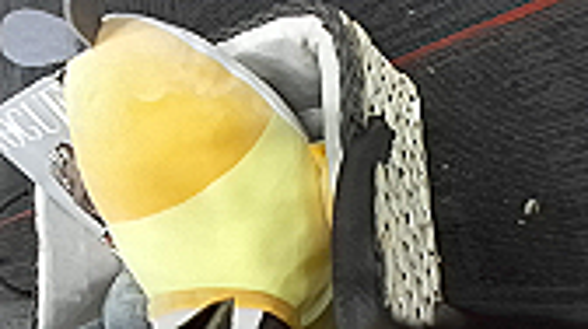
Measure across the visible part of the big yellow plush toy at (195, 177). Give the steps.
Real size ≈ 11.8 cm
Opposite edges: (111, 219), (293, 129)
Apparent size = √((293 - 111)² + (219 - 129)²) = 203 px
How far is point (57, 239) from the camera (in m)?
0.348
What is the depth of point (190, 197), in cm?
16.7
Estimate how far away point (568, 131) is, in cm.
23.8
